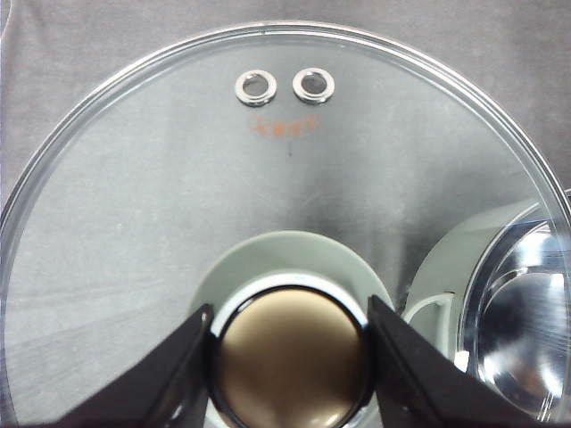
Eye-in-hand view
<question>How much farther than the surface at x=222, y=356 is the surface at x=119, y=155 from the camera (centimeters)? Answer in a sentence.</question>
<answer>The surface at x=119, y=155 is farther by 33.9 cm.</answer>
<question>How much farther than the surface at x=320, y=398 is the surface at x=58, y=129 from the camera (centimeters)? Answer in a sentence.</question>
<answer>The surface at x=58, y=129 is farther by 6.3 cm.</answer>
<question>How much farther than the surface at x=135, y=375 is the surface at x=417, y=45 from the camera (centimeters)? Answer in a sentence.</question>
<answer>The surface at x=417, y=45 is farther by 38.9 cm.</answer>
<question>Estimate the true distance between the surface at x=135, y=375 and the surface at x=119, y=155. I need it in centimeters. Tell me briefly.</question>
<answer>Estimated: 40.1 cm.</answer>
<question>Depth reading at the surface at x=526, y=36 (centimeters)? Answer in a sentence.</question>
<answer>Its depth is about 46.7 cm.</answer>
